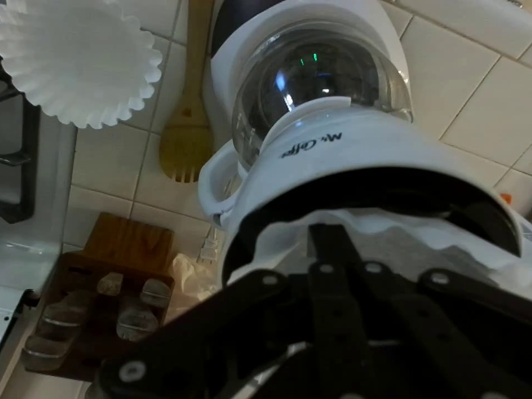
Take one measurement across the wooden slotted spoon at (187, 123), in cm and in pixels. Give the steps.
Physical span ≈ 18.4 cm
Edge pixels: (187, 34), (187, 183)
Apparent span = 183 - 34 = 149 px
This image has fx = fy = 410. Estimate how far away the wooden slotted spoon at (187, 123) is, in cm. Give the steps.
Depth = focal length · physical span / apparent span = 410 · 18.4 / 149 = 50.6 cm
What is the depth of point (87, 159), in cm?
51.9
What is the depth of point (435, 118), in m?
0.501
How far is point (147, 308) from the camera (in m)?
0.357
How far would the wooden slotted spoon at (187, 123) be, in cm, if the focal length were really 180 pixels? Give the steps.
Depth = focal length · physical span / apparent span = 180 · 18.4 / 149 = 22.2 cm
